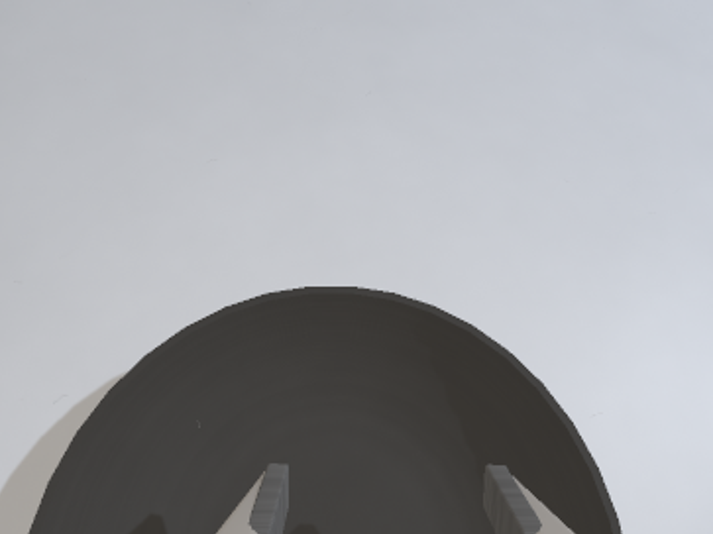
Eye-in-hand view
What's the z-distance of the surface at (x=694, y=362) from the camera?
218 mm

What's the z-distance of the bowl seen at (x=362, y=485) from the camera?
181 mm

What's the z-distance of the surface at (x=356, y=507) from the camera?
178 mm

What's the z-distance of the surface at (x=374, y=105) from the camera?
281 mm

What's the z-distance of the surface at (x=576, y=183) from the camera?
262 mm

What's the z-distance of the surface at (x=213, y=405) from the camera?
181 mm

